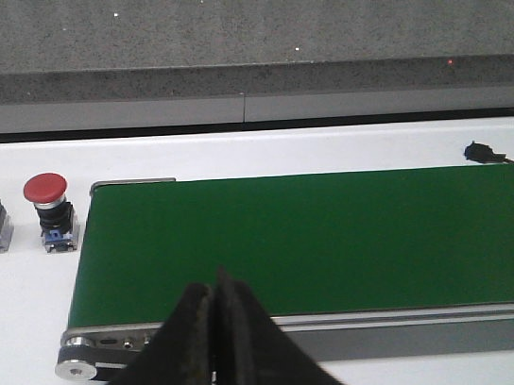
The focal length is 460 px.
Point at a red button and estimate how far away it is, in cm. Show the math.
Position in the image: (44, 188)
Edge pixels: (24, 188), (65, 188)
Apparent size = 65 − 24 = 41 px
Physical size ≈ 3.7 cm
Depth = focal length × physical size / apparent size = 460 × 3.7 / 41 = 41.5 cm
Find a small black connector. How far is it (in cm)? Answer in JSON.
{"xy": [479, 153], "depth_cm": 55.1}
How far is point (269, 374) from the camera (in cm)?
7.3
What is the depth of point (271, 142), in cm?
58.7
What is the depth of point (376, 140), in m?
0.586
